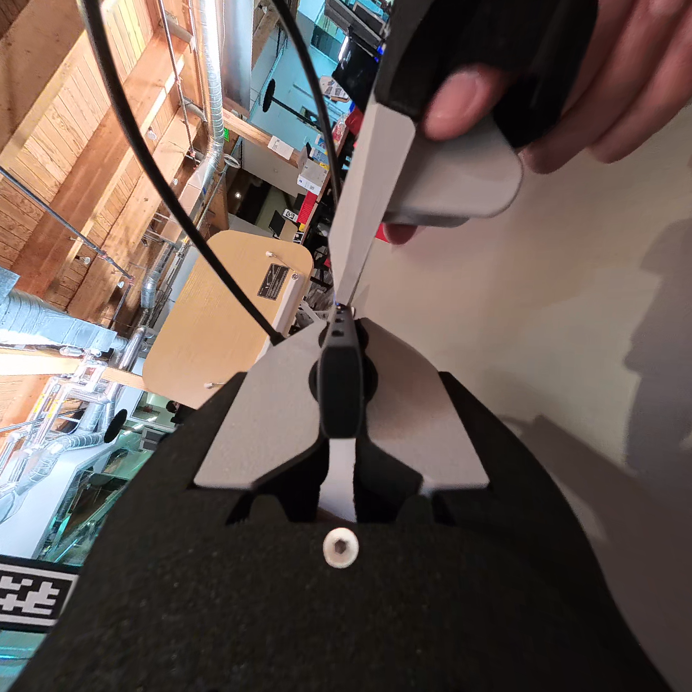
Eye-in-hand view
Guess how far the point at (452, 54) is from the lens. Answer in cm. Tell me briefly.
Around 7.9 centimetres.

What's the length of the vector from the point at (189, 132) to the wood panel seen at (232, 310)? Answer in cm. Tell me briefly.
I get 587.4 centimetres.

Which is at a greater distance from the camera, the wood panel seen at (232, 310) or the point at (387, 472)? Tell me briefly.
The wood panel seen at (232, 310) is the more distant one.

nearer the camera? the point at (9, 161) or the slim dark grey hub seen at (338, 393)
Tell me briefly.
It's the slim dark grey hub seen at (338, 393).

